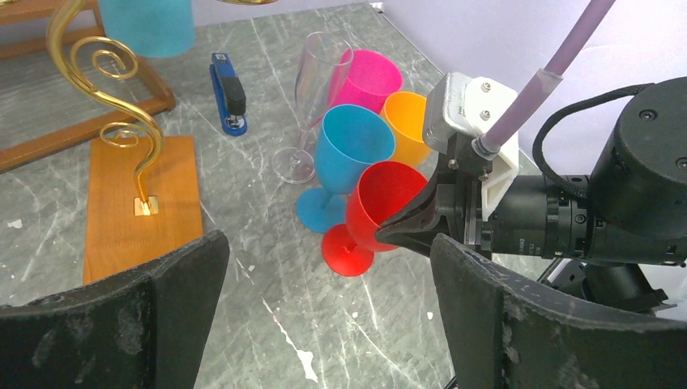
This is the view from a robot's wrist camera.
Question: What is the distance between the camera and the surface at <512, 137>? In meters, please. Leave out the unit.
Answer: 0.18

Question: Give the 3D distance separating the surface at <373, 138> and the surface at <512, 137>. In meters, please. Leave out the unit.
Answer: 0.24

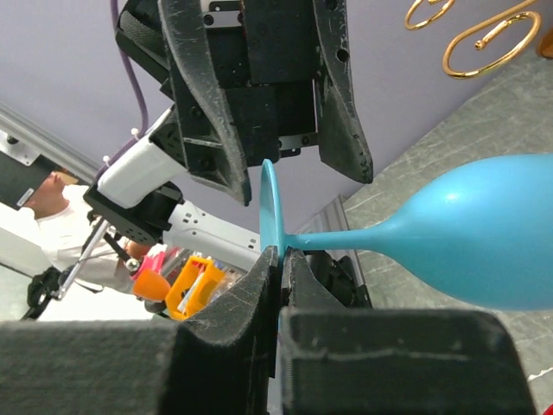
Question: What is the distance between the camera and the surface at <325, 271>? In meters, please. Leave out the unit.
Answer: 0.60

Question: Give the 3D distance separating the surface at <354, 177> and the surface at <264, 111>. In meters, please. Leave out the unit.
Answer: 0.08

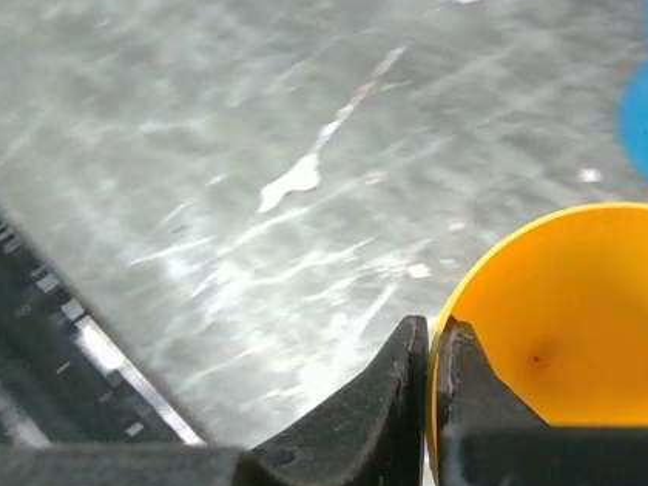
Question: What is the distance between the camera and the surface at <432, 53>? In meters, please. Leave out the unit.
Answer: 0.34

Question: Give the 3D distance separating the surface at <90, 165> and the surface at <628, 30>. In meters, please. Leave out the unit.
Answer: 0.29

